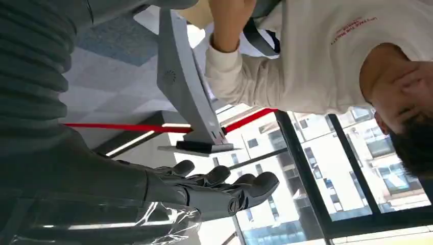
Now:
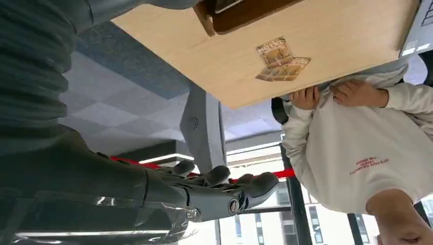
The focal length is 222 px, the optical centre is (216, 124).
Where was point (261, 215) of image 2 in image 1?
[261, 164]
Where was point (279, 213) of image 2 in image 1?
[277, 157]
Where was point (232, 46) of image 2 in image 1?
out of view
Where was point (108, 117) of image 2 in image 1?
[83, 101]
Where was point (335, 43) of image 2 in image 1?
out of view
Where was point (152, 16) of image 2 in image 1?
out of view
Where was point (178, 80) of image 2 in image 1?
[145, 40]
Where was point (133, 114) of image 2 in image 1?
[109, 91]
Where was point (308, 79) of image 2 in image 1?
out of view
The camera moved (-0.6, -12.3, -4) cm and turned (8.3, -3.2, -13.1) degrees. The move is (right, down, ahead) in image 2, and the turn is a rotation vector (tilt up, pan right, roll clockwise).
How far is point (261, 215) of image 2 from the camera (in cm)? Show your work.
In image 1: (261, 164)
Lens distortion: small
Corrected for the turn = (261, 164) rotated by (-8.3, 3.2, 13.1) degrees = (261, 210)
Parallax in y = 210 - 215 = -5 px, too small to triangulate
Estimated depth: about 345.5 cm
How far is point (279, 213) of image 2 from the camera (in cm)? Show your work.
In image 1: (277, 157)
Lens distortion: small
Corrected for the turn = (277, 157) rotated by (-8.3, 3.2, 13.1) degrees = (280, 207)
Parallax in y = 207 - 213 = -6 px, too small to triangulate
Estimated depth: about 333.0 cm
